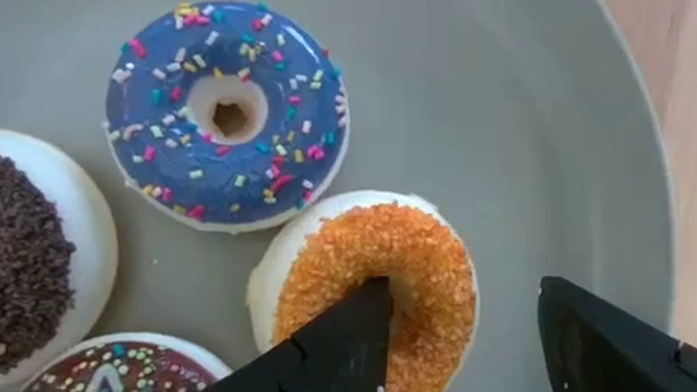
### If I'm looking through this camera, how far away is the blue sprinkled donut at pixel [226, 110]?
4.2 in

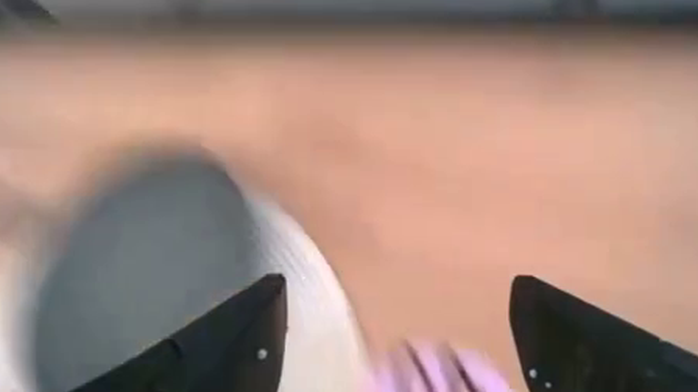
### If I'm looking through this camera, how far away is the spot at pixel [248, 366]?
3.0 in

